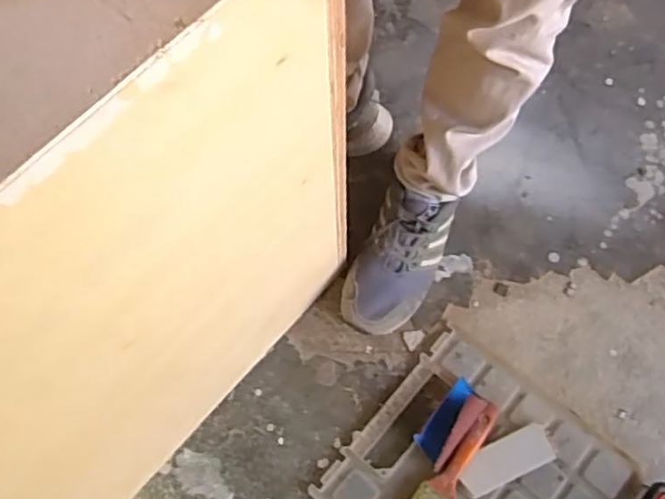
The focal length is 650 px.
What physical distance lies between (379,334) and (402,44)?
48.8cm

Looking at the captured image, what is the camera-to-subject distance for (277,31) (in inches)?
15.56

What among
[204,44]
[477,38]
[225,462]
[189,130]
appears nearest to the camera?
[204,44]

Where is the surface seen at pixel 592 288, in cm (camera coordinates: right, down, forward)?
(36.1, 5.4, 88.1)

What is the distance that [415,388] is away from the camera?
82.9 centimetres

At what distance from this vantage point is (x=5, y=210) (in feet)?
1.03

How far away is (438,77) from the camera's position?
0.69 meters

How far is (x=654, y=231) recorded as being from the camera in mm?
906

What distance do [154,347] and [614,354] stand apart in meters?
0.60

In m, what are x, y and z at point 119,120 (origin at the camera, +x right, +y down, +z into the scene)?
(-0.106, -0.065, 0.333)

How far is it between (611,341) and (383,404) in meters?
0.32

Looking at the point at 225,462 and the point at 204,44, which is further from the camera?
the point at 225,462

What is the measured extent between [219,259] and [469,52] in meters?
0.32

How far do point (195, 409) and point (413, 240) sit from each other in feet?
1.11

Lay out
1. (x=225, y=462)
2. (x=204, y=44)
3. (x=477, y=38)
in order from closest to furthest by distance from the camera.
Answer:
(x=204, y=44) < (x=477, y=38) < (x=225, y=462)

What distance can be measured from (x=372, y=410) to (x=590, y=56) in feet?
2.17

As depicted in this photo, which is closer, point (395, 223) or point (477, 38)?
point (477, 38)

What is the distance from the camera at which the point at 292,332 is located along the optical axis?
866 mm

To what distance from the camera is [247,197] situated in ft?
1.68

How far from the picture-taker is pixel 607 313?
0.87 meters

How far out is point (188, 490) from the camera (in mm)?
794

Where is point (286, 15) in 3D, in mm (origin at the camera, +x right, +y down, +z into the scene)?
(-27, -140, 390)

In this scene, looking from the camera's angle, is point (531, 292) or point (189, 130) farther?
point (531, 292)
